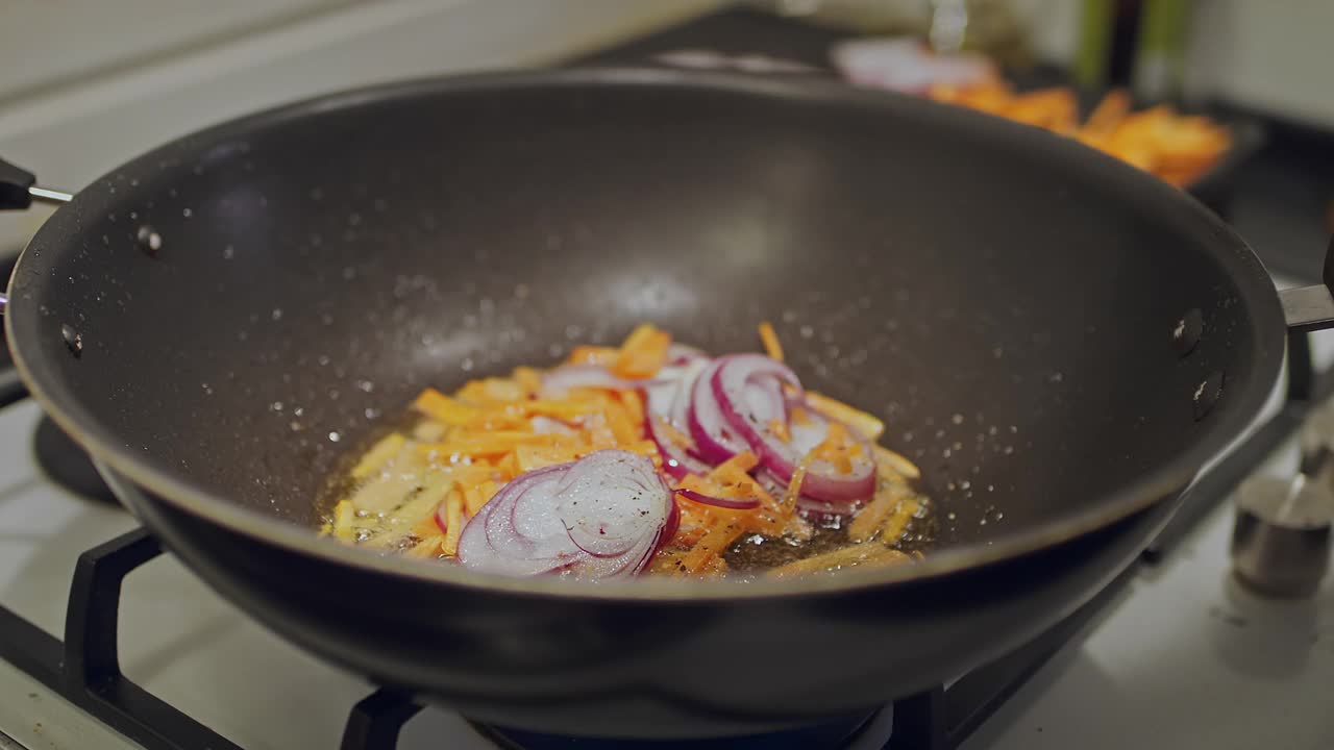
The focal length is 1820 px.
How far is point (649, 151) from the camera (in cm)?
52.2
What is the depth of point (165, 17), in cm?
60.0
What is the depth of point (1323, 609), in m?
0.454
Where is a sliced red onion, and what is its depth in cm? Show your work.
Position in the image: (571, 520)
Edge pixels: (459, 546), (670, 498)
Apparent span = sqrt((670 - 459)^2 + (546 - 498)^2) = 216 px
Physical span: about 4.9 cm
Distance = focal length * physical span / apparent span = 1820 * 4.9 / 216 = 41.3 cm
